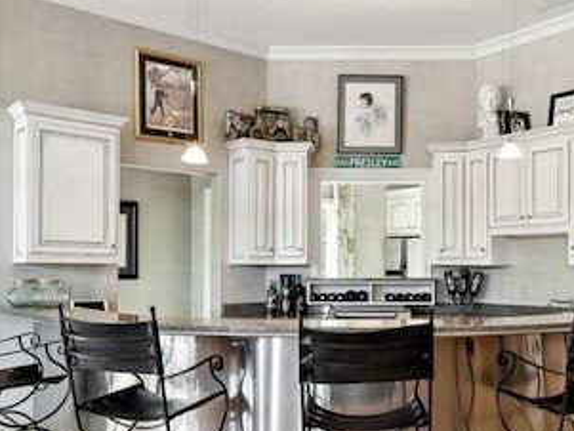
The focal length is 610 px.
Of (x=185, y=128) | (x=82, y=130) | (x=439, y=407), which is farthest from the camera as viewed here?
(x=185, y=128)

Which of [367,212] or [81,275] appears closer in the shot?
[81,275]

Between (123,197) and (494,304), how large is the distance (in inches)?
145

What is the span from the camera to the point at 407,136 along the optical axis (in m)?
5.58

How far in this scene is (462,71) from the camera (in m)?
5.53

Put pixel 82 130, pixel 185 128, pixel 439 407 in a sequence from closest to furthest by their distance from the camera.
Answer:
1. pixel 439 407
2. pixel 82 130
3. pixel 185 128

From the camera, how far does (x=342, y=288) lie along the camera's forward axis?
544 cm

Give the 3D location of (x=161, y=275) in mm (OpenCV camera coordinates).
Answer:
(-1245, 622, 6348)

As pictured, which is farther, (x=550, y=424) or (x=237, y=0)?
(x=237, y=0)

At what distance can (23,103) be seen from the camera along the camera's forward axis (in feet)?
13.6

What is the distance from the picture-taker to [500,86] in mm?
5253

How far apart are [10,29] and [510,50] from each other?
3840 millimetres

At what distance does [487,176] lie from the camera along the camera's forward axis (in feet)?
16.3

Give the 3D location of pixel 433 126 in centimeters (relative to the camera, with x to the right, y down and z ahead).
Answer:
(136, -81, 553)

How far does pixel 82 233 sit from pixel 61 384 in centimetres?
102

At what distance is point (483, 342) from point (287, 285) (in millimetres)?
2950

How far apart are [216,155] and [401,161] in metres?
1.66

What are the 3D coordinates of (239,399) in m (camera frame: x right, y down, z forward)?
(-0.21, 0.84, 2.77)

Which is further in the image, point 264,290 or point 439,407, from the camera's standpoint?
point 264,290

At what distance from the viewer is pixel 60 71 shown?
4.61 m

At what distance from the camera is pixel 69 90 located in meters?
4.64

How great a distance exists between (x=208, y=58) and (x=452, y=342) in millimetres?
3620

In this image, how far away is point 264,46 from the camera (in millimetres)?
5679
